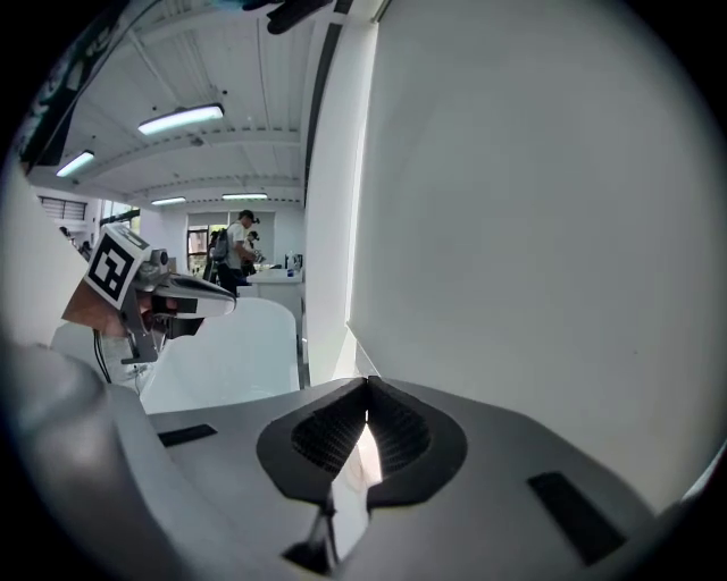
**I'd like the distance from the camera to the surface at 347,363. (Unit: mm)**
about 785 mm

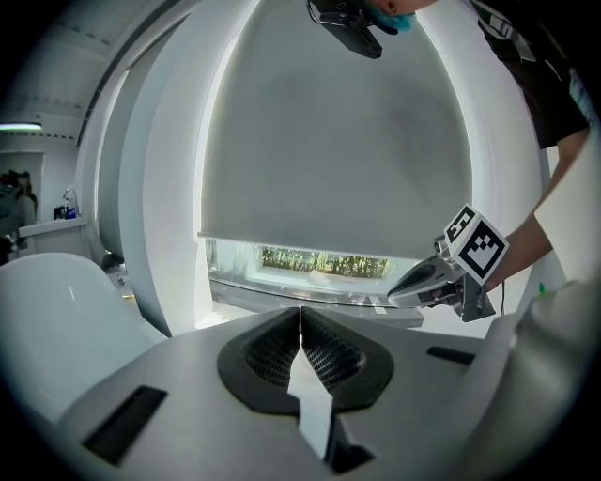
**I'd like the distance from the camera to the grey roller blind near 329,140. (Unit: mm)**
about 280 mm

